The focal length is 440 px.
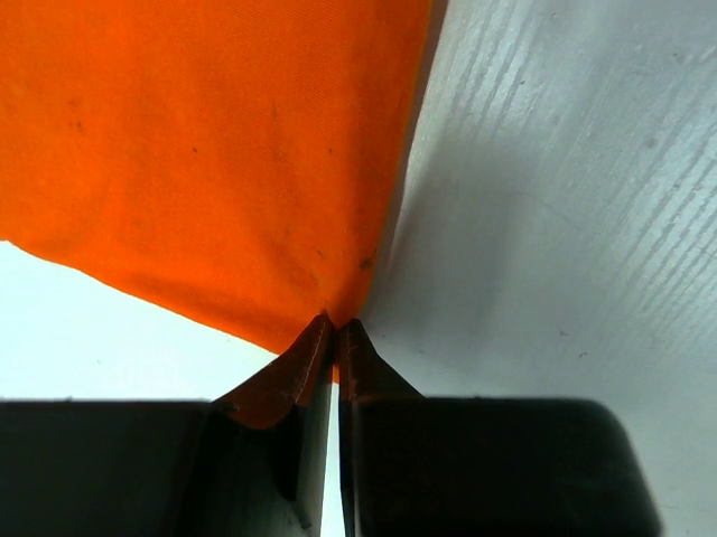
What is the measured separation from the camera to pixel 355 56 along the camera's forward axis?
10.8 centimetres

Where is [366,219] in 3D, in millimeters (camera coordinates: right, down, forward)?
(4, -16, 129)

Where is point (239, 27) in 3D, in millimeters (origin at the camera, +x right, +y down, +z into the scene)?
(-31, -67, 117)

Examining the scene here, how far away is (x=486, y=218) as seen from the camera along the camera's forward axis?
0.395 feet

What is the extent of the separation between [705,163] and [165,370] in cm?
22.3

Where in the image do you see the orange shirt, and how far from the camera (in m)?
(202, 145), 0.139 m

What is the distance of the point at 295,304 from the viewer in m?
0.15

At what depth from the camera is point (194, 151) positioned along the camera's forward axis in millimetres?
141

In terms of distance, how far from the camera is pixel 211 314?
0.18 m

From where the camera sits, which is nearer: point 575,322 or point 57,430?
point 57,430

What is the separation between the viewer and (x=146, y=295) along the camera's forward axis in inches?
7.20

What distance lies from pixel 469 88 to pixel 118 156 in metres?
0.12

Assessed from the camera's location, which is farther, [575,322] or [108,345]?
[108,345]

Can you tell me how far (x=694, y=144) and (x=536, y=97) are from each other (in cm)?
3.5

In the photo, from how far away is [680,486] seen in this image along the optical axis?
0.13 m

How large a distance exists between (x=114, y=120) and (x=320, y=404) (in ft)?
0.41

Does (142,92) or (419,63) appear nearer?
(419,63)

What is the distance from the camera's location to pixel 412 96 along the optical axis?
0.11 m
